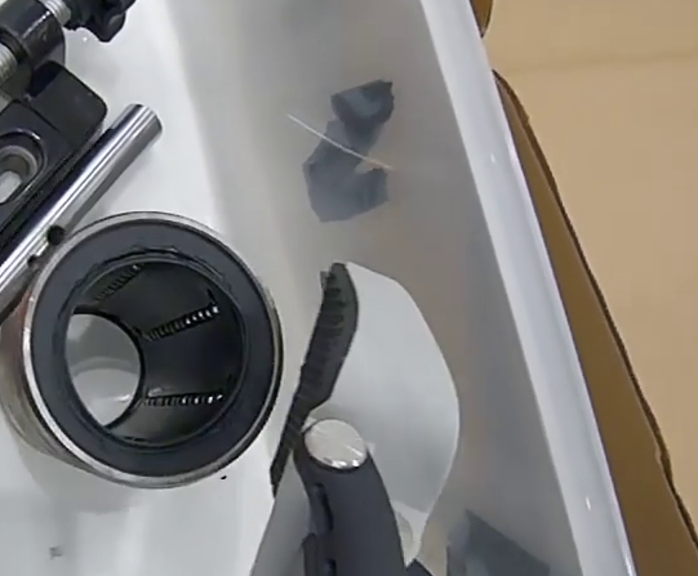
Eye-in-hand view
what depth is the spot at pixel x=671, y=21 at
[a] 145 mm
[b] 269 mm
-> [b]
Estimate the camera's range to the spot at pixel x=36, y=244.
[a] 97 mm
[b] 151 mm
-> [b]
Estimate depth: the bearing near x=138, y=352.
[a] 291 mm
[b] 166 mm
[c] 95 mm
-> [b]
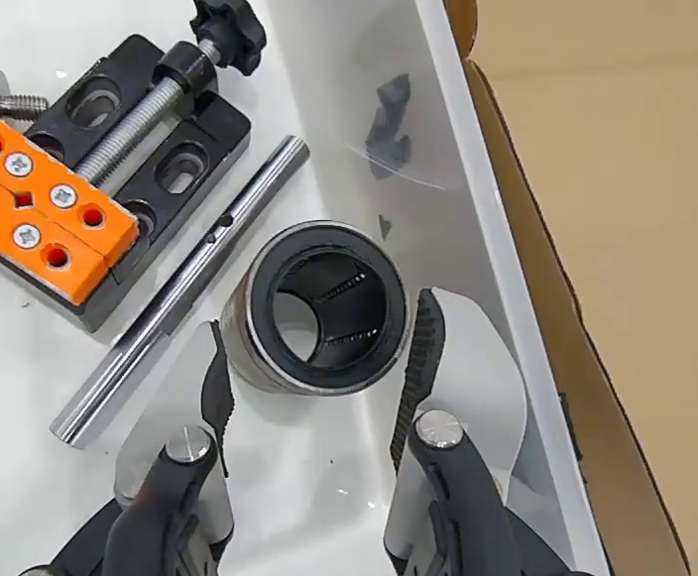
what depth is the spot at pixel x=597, y=121 at
[a] 228 mm
[b] 425 mm
-> [a]
Estimate the camera's range to the steel rod near x=183, y=288.
[a] 305 mm
[b] 187 mm
-> [b]
Estimate depth: the spot at pixel x=261, y=236.
[a] 303 mm
[b] 662 mm
[c] 448 mm
[d] 205 mm
-> [d]
